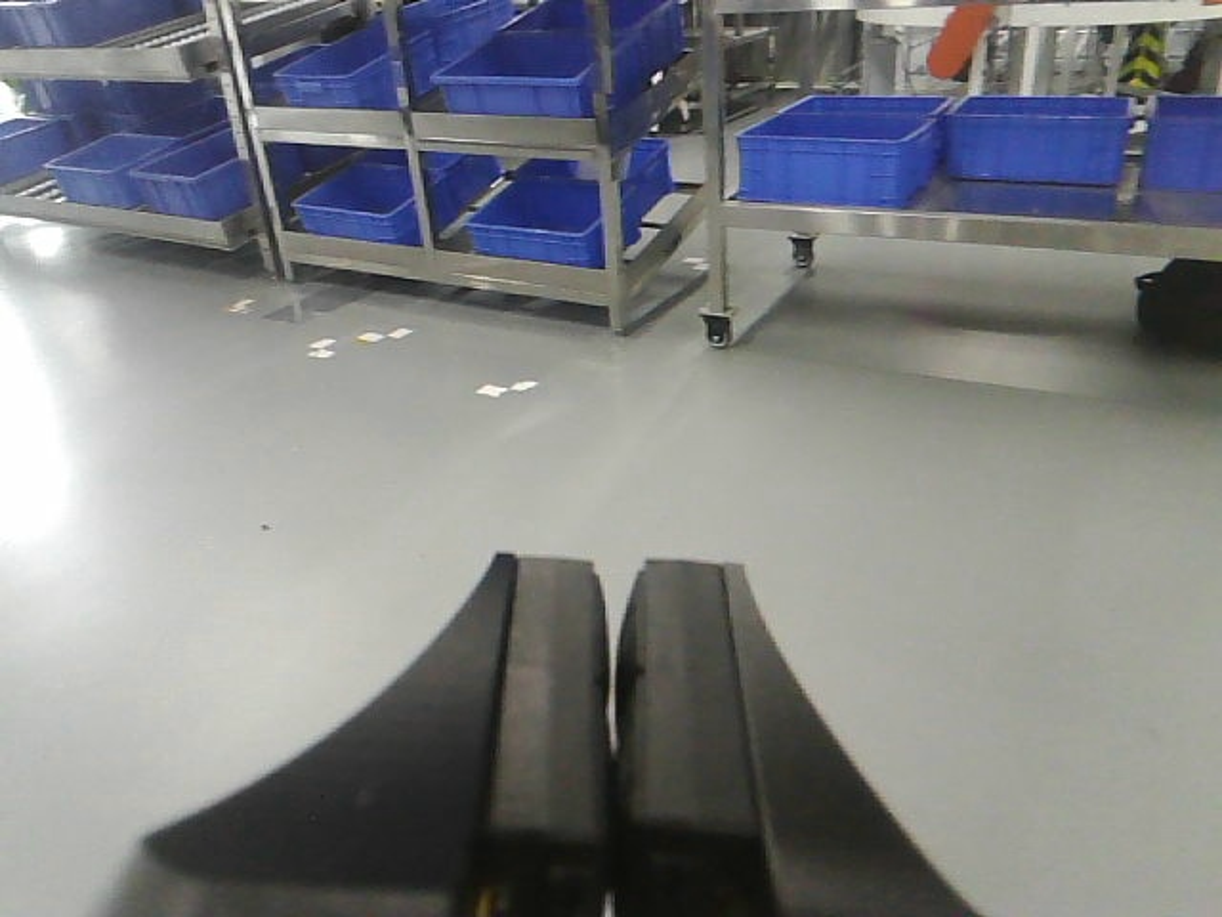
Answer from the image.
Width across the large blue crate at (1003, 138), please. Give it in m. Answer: Maybe 0.214 m.
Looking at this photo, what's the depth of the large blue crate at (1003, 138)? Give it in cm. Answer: The large blue crate at (1003, 138) sits about 225.5 cm away.
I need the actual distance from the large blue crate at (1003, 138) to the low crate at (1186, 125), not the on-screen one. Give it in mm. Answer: Roughly 373 mm in a straight line.
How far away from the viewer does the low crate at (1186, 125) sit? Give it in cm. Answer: Roughly 208.3 cm from the viewpoint.
